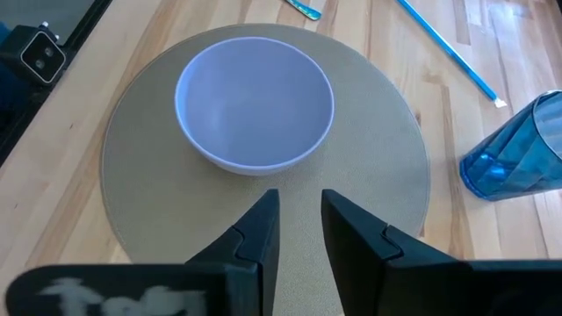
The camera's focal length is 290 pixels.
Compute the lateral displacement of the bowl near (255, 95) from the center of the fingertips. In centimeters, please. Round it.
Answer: left by 4 cm
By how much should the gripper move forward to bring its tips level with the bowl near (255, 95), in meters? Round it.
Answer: 0.24 m
